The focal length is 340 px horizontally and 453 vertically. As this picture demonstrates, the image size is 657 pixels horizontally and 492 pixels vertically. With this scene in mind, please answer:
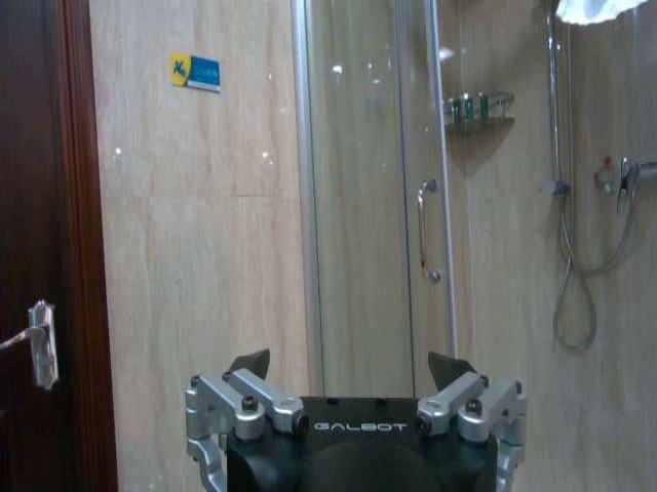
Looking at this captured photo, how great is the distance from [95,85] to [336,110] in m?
0.56

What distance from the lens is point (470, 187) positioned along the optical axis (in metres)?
1.46

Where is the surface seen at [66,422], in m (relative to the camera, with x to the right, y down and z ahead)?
(-0.605, 0.300, 0.754)

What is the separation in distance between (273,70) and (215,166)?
282 mm

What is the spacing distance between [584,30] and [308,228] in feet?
3.37

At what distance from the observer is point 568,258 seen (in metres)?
1.16

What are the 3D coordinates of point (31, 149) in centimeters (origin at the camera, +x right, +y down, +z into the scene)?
(-66.3, -16.3, 73.3)

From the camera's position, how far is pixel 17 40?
0.72 meters

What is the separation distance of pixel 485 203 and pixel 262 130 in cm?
97.6

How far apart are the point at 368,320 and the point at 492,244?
822 millimetres

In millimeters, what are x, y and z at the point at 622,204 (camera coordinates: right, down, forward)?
(902, -100, 1026)

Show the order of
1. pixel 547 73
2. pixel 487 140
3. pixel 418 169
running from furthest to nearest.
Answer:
pixel 487 140, pixel 547 73, pixel 418 169

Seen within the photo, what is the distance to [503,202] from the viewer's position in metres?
1.35

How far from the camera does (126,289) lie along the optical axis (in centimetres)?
74.5

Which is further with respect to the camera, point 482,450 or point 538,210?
point 538,210

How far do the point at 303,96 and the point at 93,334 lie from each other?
2.282 ft

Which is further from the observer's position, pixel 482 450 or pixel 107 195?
pixel 107 195

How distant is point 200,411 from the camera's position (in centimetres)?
14.7

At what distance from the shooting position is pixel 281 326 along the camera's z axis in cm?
94.8

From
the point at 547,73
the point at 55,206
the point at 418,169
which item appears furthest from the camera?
the point at 547,73

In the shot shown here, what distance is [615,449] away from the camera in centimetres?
105.7

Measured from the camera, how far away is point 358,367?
2.803 ft

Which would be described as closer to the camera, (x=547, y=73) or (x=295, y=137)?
(x=295, y=137)
